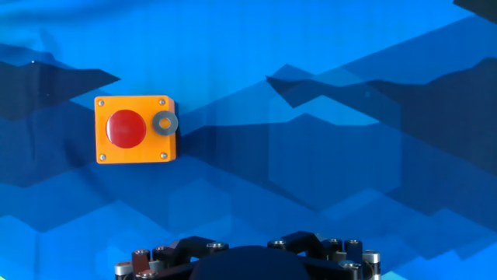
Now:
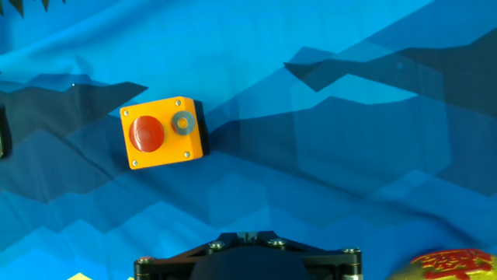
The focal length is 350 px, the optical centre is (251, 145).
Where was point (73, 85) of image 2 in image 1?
[32, 62]
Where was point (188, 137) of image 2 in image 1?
[168, 138]
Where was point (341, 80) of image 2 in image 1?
[316, 100]
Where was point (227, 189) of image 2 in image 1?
[194, 192]
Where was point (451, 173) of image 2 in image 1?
[400, 194]
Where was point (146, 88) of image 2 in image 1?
[118, 79]
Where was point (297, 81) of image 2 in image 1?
[275, 95]
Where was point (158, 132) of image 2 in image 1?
[140, 129]
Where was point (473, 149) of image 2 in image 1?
[419, 176]
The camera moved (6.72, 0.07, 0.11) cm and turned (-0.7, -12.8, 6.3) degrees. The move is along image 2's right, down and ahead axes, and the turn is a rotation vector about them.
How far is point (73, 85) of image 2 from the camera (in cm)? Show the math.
In image 1: (32, 62)
Lens distortion: small
Corrected for the turn = (32, 62) rotated by (0.7, 12.8, -6.3) degrees = (122, 84)
Shift in x = 122 − 73 = 49 px
Pixels from centre = 122 − 251 = -129 px
Depth = (focal length × move right − pixels from centre × move ahead) ÷ shift = (350 × 6.72 − (-129) × 0.11) ÷ 49 = (2352 − (-14.19)) ÷ 49 = 2366.19 ÷ 49 = 48.3 cm
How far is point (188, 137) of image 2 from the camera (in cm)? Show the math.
In image 1: (168, 138)
Lens distortion: small
Corrected for the turn = (168, 138) rotated by (0.7, 12.8, -6.3) degrees = (247, 139)
Shift in x = 247 − 188 = 59 px
Pixels from centre = 247 − 251 = -4 px
Depth = (focal length × move right − pixels from centre × move ahead) ÷ shift = (350 × 6.72 − (-4) × 0.11) ÷ 59 = (2352 − (-0.44)) ÷ 59 = 2352.44 ÷ 59 = 39.9 cm
